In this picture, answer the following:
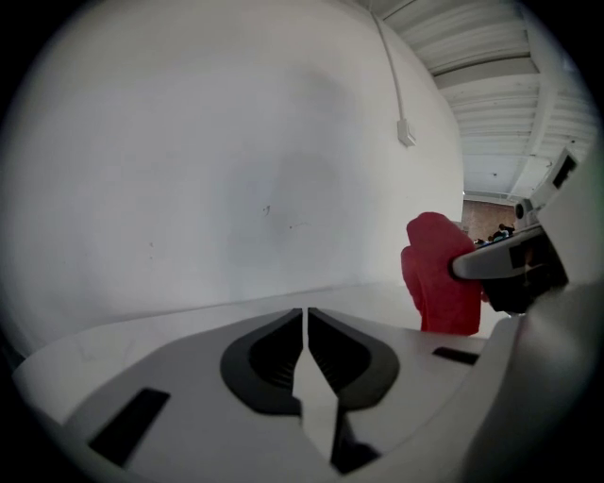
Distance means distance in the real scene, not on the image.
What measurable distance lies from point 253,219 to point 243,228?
1.11 inches

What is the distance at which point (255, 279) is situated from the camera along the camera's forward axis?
30.0 centimetres

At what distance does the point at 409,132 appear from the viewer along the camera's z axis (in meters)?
0.374

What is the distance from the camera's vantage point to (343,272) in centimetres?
40.8

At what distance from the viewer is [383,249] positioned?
0.476 m

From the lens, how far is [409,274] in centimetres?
14.2

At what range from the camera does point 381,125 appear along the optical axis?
36.7cm

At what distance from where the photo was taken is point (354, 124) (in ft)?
1.064

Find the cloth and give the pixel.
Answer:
(439, 279)

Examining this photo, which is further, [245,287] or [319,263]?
[319,263]

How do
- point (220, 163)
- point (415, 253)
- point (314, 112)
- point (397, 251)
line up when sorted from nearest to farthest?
point (415, 253) → point (220, 163) → point (314, 112) → point (397, 251)

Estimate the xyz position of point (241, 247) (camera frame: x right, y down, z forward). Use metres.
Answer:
(-0.125, 0.011, 0.275)

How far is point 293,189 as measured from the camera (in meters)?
0.298

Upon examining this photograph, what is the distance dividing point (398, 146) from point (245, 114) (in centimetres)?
53.2

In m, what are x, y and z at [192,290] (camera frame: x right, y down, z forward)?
(-0.228, 0.100, 0.243)

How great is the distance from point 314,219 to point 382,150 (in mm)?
348

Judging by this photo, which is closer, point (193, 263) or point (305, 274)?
point (193, 263)

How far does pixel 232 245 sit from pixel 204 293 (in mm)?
123
